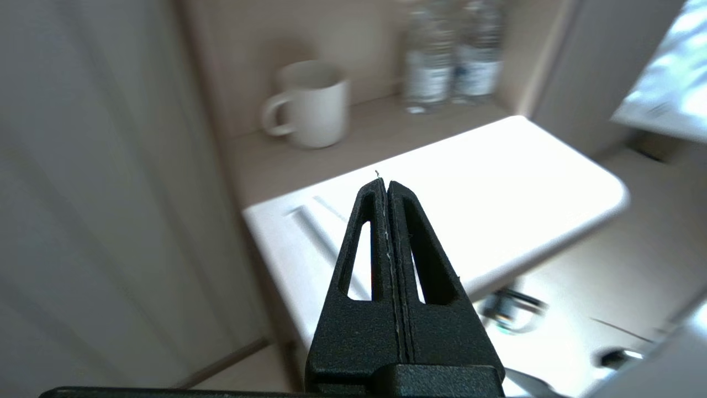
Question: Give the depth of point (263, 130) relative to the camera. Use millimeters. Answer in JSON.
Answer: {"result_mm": 584}

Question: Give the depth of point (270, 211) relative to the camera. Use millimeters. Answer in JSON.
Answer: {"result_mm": 466}

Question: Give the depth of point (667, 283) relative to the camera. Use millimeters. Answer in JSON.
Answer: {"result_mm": 1247}

